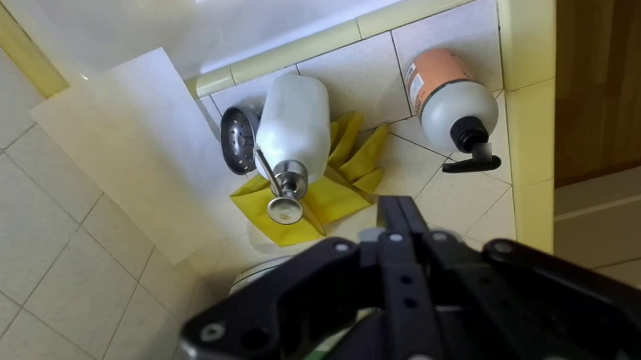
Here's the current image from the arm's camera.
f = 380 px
(1) Estimate the distance from the camera to the pale tiled ledge at pixel <352, 88>. Roughly is fine. Tell me briefly.
Solution: About 45cm from the camera.
(2) Is the glossy white sink at pixel <279, 25> out past 20cm from the camera? True or false?
Solution: True
(3) Estimate, in the real 3D scene, the distance from the glossy white sink at pixel <279, 25> to the pale tiled ledge at pixel <352, 88>. Roughly is fine. Tell me briefly.
Solution: Around 11cm, point to point.
